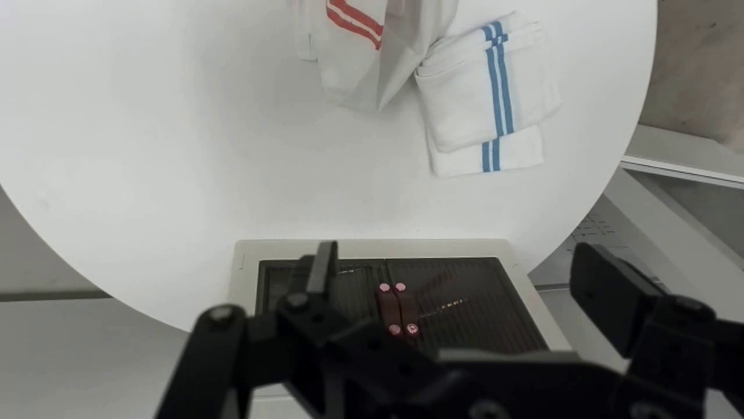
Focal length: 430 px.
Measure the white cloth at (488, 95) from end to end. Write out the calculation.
True size ≈ 19.6 cm
Edges: (477, 29), (502, 169)
Size in pixels = √((502 - 477)² + (169 - 29)²) = 142 px
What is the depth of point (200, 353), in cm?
9.6
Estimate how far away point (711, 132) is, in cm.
171.1
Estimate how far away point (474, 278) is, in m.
0.683
